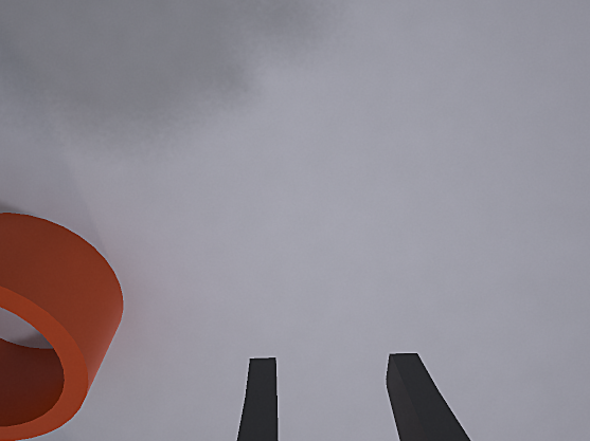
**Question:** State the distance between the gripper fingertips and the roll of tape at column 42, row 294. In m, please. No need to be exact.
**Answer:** about 0.13 meters

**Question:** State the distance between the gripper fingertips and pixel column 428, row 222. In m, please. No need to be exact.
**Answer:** about 0.14 meters

